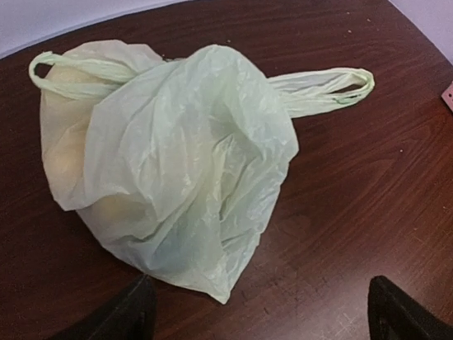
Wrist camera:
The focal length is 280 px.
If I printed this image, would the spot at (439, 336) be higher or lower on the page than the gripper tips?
lower
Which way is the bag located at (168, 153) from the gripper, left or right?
left
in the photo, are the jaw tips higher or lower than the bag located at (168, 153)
lower
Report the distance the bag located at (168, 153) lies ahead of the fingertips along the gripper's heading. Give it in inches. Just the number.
3.8
